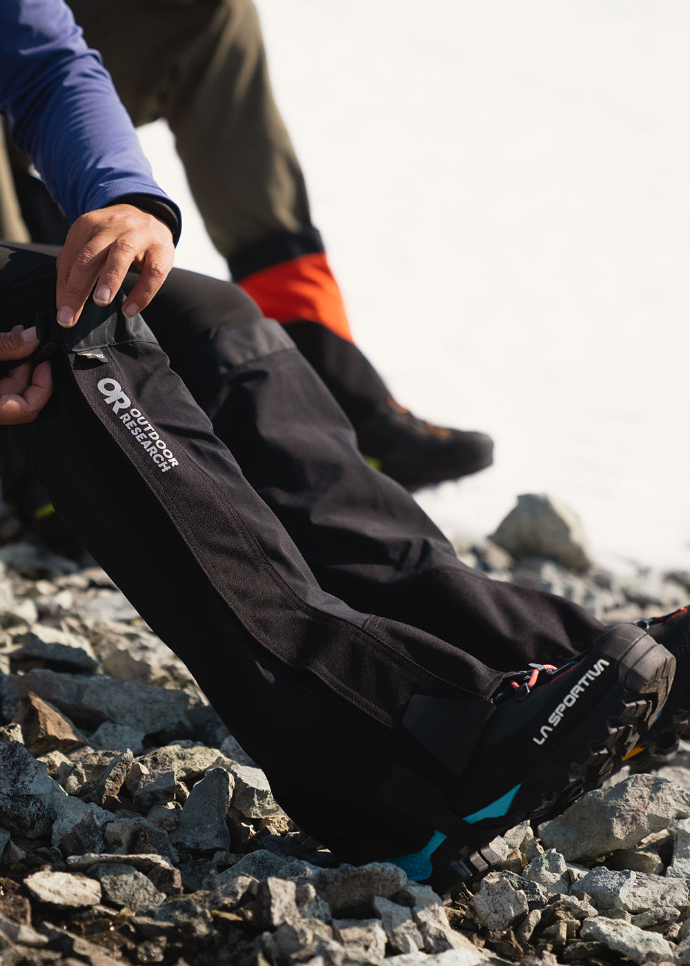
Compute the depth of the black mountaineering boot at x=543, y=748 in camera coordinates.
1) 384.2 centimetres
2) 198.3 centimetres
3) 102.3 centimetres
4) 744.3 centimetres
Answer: 3
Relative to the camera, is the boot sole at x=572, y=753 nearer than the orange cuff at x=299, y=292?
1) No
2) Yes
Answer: 2
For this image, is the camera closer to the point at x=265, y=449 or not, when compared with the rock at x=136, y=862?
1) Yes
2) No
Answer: 2
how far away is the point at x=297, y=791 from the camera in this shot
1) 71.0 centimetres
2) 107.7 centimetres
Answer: 2
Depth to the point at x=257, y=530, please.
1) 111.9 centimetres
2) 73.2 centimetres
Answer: 1
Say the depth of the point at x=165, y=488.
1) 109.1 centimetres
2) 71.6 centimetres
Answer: 1
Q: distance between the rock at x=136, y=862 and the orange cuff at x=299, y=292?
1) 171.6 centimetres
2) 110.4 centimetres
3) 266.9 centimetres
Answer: 2
